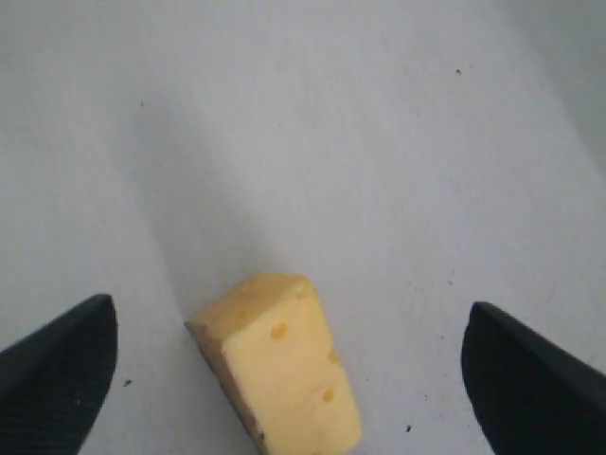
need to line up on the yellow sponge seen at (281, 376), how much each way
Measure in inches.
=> 0.2 to the left and 0.7 down
